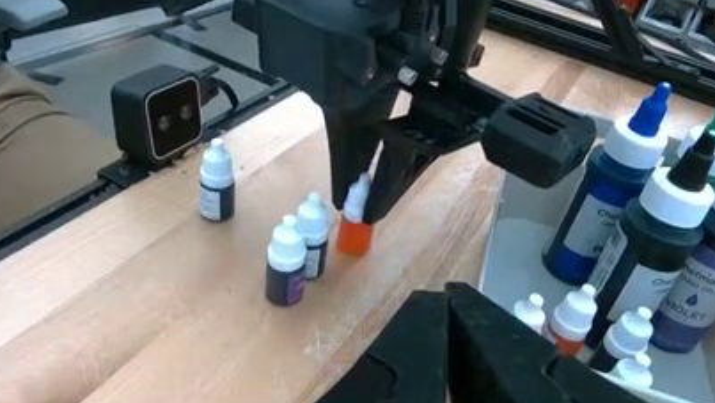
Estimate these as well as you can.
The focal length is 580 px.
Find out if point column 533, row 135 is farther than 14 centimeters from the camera yes
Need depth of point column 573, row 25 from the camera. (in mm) about 647 millimeters
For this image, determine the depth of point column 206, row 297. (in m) about 0.282 meters
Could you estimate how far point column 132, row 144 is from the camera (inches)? about 13.6 inches
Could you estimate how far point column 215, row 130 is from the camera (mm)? about 404 millimeters
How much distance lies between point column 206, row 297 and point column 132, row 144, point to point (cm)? about 11.7 centimeters
